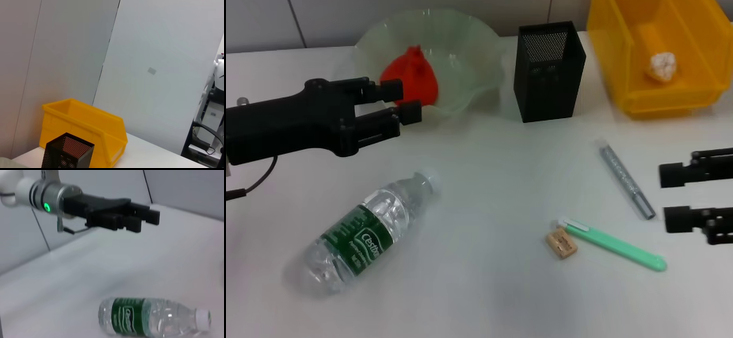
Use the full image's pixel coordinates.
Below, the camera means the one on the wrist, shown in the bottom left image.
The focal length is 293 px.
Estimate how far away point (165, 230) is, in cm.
83.1
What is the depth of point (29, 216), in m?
0.912
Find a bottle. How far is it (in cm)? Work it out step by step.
Position in the image: (154, 319)
Edges: (97, 316), (210, 319)
Size in pixels = sqrt((210 - 97)^2 + (319 - 316)^2) = 113 px
Real size: about 17.6 cm
Distance from the camera = focal length * real size / size in pixels = 293 * 17.6 / 113 = 45.6 cm
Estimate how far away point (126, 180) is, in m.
1.011
